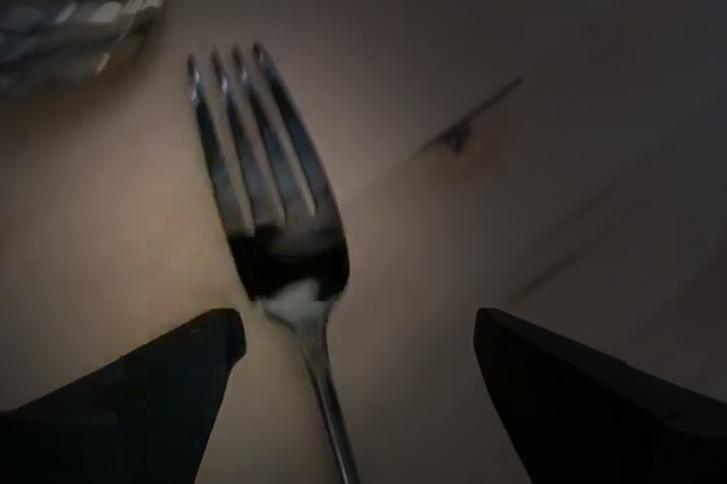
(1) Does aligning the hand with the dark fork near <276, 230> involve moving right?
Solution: no
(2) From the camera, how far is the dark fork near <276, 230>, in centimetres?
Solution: 9.0 centimeters
